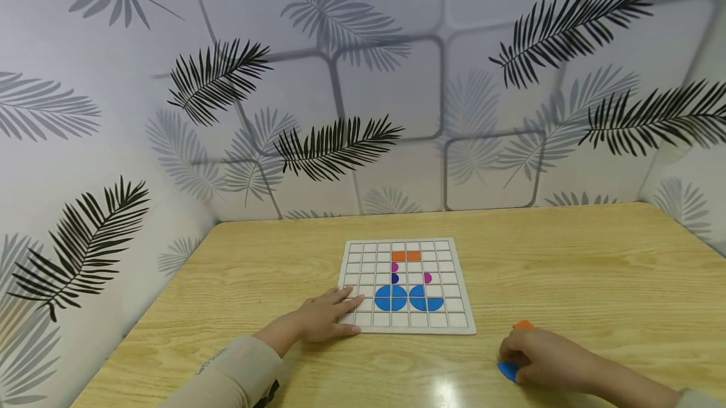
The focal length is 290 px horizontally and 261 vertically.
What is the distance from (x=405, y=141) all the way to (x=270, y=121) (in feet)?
0.899

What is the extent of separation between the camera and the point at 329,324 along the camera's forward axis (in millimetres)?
419

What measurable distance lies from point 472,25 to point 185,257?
754mm

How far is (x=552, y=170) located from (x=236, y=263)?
695 mm

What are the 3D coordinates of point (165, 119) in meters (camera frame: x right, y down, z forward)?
(-0.396, -0.190, 0.590)

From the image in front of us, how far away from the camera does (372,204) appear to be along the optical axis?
68.8 centimetres

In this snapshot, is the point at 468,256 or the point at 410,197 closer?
the point at 468,256

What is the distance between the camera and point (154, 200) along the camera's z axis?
577mm

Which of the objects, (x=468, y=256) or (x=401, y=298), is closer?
(x=401, y=298)

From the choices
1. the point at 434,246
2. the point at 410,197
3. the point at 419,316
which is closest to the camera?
the point at 419,316

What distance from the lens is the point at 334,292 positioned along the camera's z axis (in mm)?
502

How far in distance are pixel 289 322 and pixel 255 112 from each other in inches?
17.09

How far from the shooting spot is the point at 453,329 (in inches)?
17.07

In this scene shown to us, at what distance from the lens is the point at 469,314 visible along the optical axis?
45.1cm

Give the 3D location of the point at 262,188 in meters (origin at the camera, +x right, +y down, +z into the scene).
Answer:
(-0.232, -0.041, 0.683)

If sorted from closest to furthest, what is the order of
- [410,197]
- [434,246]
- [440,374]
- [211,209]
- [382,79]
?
[440,374] < [382,79] < [434,246] < [410,197] < [211,209]

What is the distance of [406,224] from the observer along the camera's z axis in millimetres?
655

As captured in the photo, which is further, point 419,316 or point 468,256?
point 468,256

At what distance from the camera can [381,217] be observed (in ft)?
2.287

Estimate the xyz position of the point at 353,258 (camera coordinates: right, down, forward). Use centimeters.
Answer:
(-1.6, 11.9, 58.5)

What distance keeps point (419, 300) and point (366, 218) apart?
0.894 ft

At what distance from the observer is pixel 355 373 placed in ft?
1.322

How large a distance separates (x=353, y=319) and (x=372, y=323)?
3.1cm
